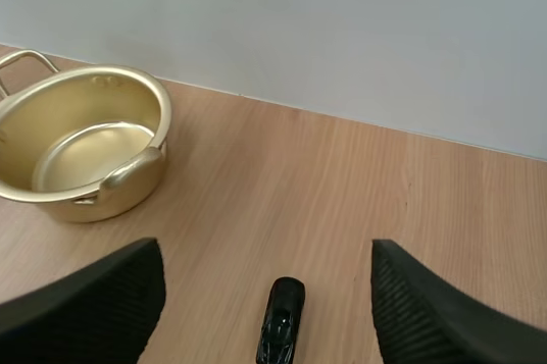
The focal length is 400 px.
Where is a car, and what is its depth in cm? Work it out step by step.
Pixel: (280, 323)
Endpoints: (263, 321), (298, 328)
Apparent size = sqrt((298 - 263)^2 + (328 - 321)^2) = 36 px
Physical size ≈ 2.7 cm
Distance = focal length * physical size / apparent size = 400 * 2.7 / 36 = 30.0 cm
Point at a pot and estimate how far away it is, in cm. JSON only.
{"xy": [76, 143], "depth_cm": 40.9}
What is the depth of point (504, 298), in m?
0.331
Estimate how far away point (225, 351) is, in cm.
29.8
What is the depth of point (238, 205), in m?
0.382
